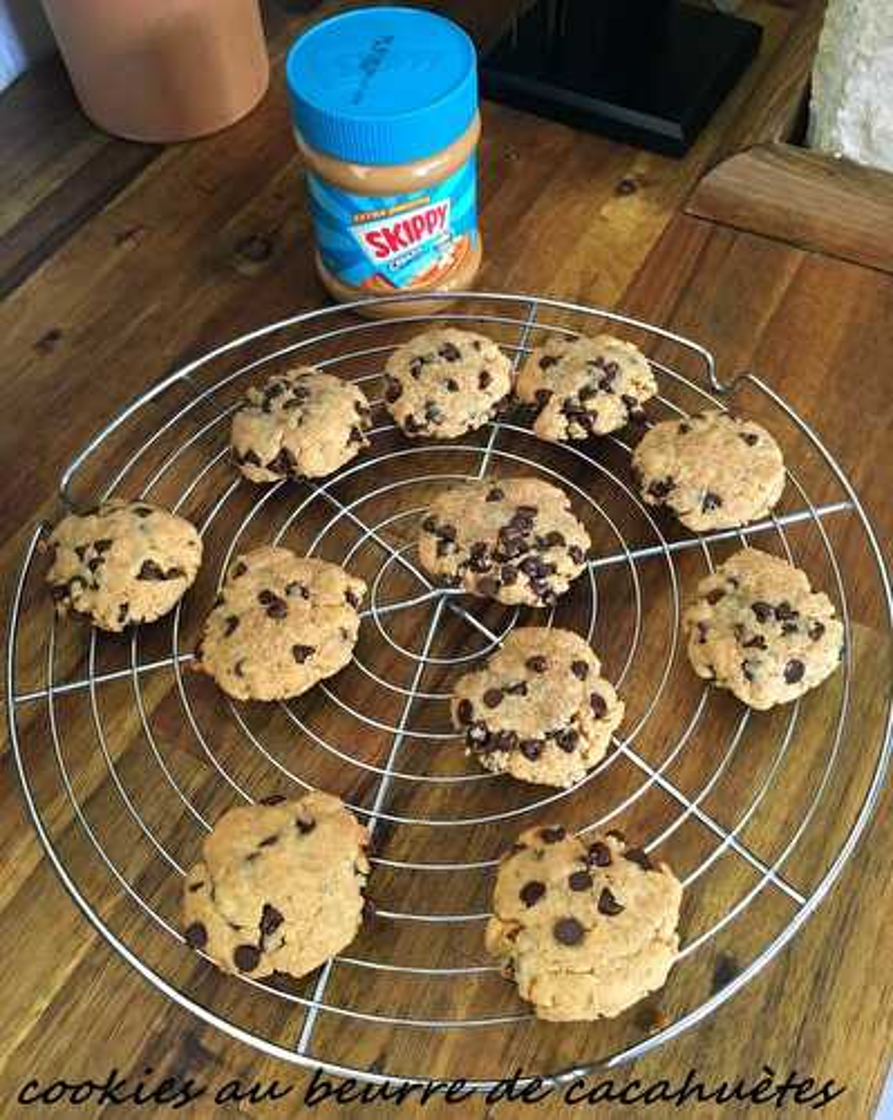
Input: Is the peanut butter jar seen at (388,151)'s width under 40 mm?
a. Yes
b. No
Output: b.
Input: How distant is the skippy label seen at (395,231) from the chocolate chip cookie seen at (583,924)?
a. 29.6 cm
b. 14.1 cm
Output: a.
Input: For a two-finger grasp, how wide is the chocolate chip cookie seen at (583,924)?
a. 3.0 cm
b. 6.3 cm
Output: b.
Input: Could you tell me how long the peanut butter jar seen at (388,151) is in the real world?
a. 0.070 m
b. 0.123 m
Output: b.
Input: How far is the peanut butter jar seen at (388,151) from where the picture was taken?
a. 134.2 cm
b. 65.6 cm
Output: b.
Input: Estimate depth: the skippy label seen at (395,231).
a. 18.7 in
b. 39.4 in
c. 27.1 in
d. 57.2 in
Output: c.
